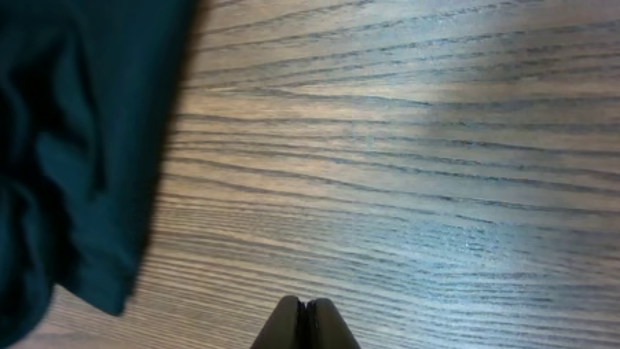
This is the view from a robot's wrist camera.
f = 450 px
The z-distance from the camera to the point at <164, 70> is 188 mm.
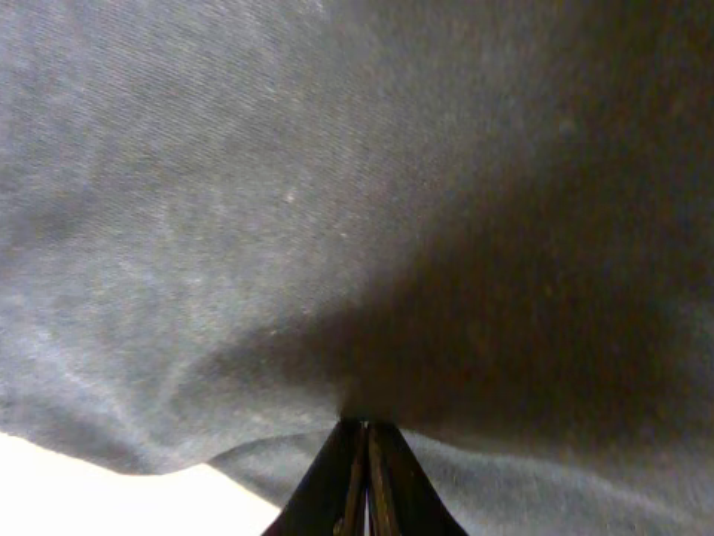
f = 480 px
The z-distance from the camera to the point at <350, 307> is 105 mm.
